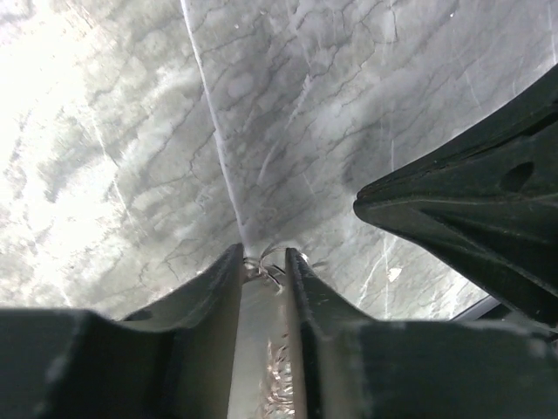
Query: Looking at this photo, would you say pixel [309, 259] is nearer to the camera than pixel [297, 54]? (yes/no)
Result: No
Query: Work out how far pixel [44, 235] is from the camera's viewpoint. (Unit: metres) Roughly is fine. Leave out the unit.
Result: 0.13
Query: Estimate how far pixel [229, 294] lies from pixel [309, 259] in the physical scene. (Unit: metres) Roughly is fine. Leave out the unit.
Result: 0.07
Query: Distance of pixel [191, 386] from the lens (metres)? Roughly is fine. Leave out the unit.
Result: 0.06
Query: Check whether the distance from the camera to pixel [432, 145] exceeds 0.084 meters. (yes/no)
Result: Yes
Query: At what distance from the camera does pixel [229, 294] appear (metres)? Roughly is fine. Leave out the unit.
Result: 0.10
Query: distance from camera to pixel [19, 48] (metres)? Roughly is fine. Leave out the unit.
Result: 0.10
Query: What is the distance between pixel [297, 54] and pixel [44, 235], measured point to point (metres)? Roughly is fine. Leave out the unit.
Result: 0.12
